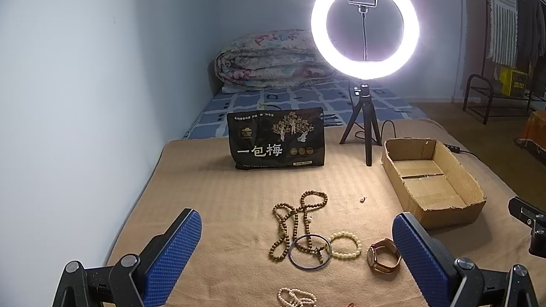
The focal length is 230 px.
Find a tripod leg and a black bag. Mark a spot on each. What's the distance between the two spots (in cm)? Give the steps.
Tripod leg: pixel (359, 105), depth: about 58.7 cm
Black bag: pixel (288, 137), depth: about 56.3 cm
Difference in the image plane: about 20.5 cm
Depth difference = 58.7 - 56.3 = 2.4 cm
Straight-line distance = sqrt(difference in the image plane^2 + depth difference^2) = sqrt(20.5^2 + 2.4^2) = 20.6 cm
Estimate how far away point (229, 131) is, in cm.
55.8
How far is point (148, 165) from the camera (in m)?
0.569
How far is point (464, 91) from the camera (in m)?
1.905
